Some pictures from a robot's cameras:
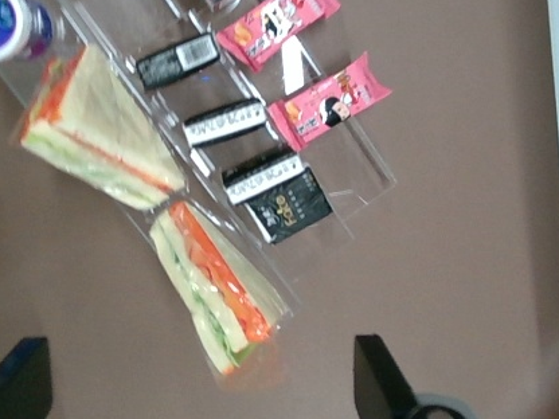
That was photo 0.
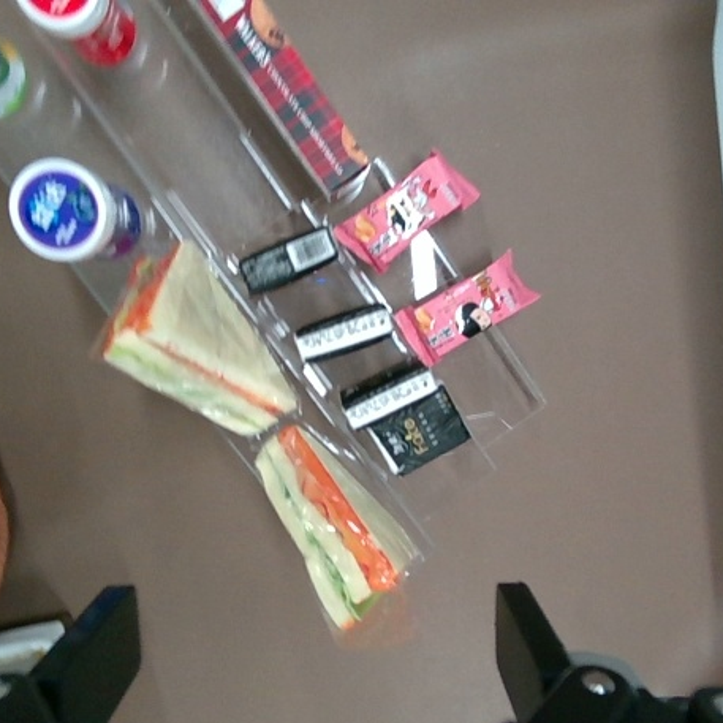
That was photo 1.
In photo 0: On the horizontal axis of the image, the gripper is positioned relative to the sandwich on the right.
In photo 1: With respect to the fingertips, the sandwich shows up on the left side of the frame.
